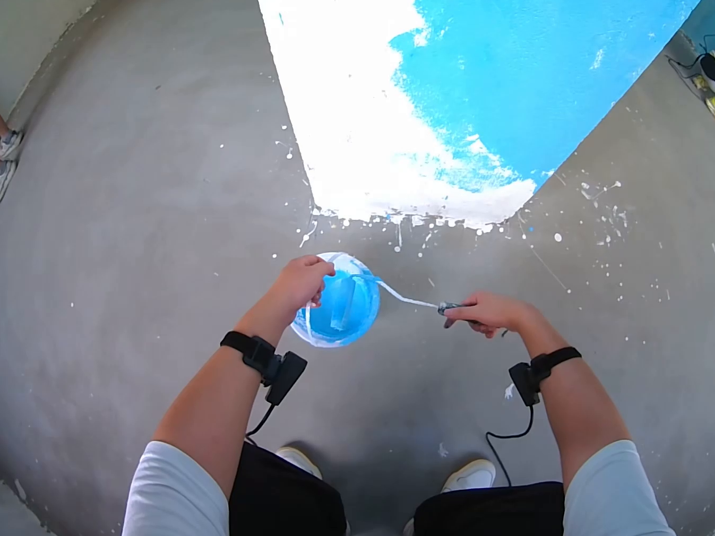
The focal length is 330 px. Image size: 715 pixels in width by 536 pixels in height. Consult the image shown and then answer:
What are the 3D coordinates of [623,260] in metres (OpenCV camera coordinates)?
(0.786, -0.026, 0.737)

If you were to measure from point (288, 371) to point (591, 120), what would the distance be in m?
0.561

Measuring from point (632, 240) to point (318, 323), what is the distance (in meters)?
0.960

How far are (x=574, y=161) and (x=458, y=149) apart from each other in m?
0.624

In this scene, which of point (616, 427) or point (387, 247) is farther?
point (387, 247)

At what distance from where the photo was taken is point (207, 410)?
25.9 cm

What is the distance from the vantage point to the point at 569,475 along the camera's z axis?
25.9 centimetres

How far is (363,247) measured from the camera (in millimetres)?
769

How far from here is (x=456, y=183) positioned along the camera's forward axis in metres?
0.620

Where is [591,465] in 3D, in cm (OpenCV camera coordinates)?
(24.2, 21.1, 23.2)

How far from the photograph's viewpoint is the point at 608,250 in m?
0.743

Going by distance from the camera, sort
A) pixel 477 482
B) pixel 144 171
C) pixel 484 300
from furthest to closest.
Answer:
pixel 144 171, pixel 477 482, pixel 484 300

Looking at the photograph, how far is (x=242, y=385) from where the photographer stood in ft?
1.034

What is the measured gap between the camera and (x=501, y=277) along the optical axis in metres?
0.737

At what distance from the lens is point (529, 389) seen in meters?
0.413

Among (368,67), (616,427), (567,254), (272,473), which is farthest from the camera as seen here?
(567,254)

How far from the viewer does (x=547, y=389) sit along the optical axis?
365 mm

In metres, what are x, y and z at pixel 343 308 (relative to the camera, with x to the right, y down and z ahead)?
(-0.026, 0.072, 0.590)

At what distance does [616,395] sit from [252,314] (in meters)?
0.934

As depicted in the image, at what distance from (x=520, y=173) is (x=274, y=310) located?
0.495 meters

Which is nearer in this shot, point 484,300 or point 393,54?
point 393,54

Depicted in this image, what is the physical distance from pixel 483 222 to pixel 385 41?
21.10 inches
